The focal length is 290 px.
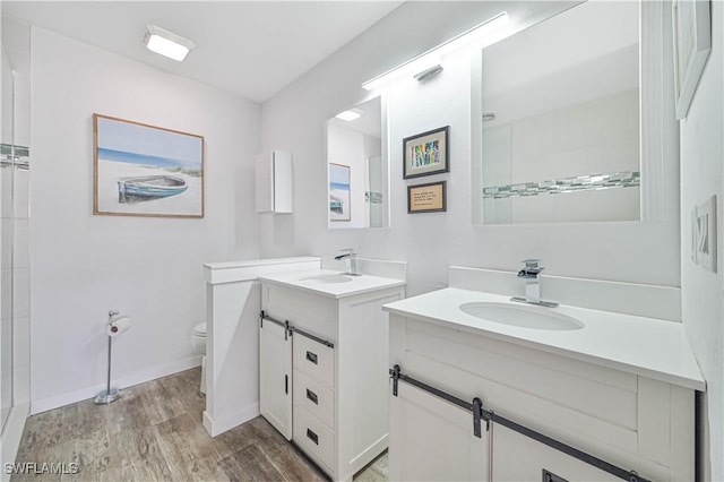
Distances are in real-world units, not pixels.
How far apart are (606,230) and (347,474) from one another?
153cm

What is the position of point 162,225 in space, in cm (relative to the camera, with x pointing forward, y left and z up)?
(240, 165, 13)

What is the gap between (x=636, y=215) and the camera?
3.33 feet

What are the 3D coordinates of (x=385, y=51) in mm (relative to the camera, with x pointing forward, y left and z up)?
(1773, -141, 1154)

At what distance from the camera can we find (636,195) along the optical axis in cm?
102

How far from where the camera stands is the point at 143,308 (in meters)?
2.32

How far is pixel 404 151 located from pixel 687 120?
1113mm

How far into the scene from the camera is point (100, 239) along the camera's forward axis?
7.04 feet

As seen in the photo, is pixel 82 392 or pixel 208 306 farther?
pixel 82 392

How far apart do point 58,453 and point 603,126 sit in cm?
299

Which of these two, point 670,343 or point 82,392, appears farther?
point 82,392

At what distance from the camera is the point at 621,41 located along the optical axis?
1.04 metres

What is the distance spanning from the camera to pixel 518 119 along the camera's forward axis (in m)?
1.30

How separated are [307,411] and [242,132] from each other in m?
2.53

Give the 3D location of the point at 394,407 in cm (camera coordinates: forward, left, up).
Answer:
(108, -12, -62)

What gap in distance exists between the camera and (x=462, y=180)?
1.45m

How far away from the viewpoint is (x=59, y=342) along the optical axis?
1.99m

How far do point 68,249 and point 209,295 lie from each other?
121cm

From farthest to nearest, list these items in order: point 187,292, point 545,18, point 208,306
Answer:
point 187,292 → point 208,306 → point 545,18

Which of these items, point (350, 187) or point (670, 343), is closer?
point (670, 343)

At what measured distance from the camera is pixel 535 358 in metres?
0.76

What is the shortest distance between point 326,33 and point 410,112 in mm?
864

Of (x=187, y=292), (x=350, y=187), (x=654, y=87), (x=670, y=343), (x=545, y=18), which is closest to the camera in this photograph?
(x=670, y=343)
